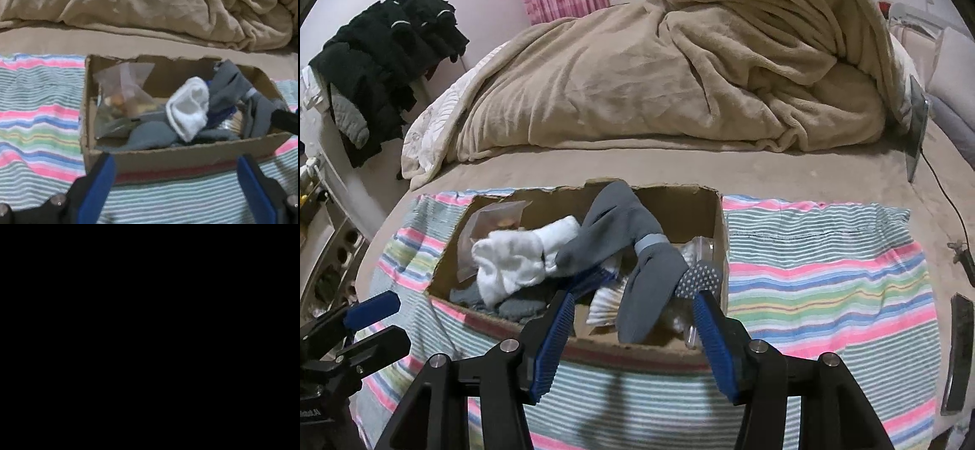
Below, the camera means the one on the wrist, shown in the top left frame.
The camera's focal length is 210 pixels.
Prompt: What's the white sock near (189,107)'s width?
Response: 4.8 centimeters

